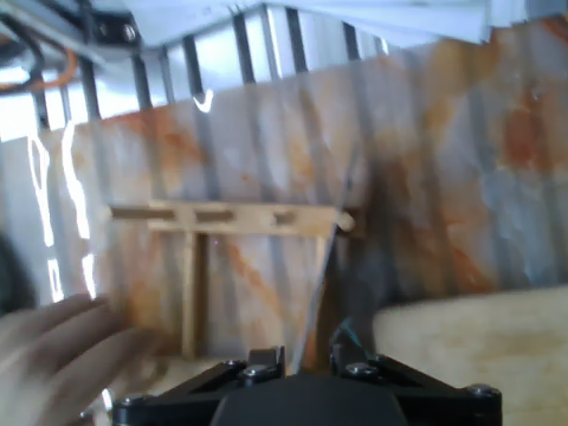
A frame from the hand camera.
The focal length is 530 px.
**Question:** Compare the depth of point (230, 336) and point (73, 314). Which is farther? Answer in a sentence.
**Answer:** Between point (230, 336) and point (73, 314), the one lying at greater depth is point (230, 336).

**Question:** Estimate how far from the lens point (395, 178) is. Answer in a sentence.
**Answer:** Seen from the camera, point (395, 178) lies at a depth of 38.4 centimetres.

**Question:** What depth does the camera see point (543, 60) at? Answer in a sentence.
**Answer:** The distance from the camera to point (543, 60) is 37.1 centimetres.

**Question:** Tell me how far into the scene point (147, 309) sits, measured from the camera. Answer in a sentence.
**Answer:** The range from the camera to point (147, 309) is 40.5 centimetres.

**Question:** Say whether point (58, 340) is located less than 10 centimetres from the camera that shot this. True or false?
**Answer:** false

